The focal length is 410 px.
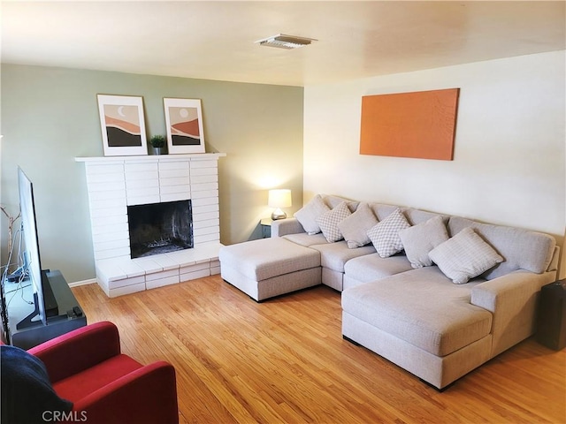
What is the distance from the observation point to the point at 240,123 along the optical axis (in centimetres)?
520

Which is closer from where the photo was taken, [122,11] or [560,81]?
[122,11]

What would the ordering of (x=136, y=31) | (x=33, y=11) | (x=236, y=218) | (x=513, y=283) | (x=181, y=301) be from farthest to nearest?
(x=236, y=218) → (x=181, y=301) → (x=513, y=283) → (x=136, y=31) → (x=33, y=11)

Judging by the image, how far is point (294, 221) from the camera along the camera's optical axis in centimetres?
505

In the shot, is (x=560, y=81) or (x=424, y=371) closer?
(x=424, y=371)

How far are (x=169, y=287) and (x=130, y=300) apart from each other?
1.48 feet

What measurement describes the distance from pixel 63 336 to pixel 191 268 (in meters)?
2.40

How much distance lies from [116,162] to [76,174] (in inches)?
15.9

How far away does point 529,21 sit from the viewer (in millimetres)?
2295

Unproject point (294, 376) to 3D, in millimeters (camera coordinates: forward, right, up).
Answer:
(2756, 81, -1119)

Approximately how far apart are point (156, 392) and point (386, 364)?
168 centimetres

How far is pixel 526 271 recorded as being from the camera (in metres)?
3.14

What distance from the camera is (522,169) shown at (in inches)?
138

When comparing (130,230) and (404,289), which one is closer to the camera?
(404,289)

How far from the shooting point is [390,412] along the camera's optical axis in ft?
7.88

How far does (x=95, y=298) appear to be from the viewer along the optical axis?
13.3 feet

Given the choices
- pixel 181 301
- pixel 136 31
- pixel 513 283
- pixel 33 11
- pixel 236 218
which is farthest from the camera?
pixel 236 218

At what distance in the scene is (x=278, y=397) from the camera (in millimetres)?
2537

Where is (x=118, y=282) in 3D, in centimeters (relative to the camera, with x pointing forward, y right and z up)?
(406, -165, -70)

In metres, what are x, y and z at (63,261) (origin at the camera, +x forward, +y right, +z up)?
(4.22, -2.29, -0.51)

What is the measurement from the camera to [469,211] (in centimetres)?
394

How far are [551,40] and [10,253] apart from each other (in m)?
4.81

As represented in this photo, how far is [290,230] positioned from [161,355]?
2.35m
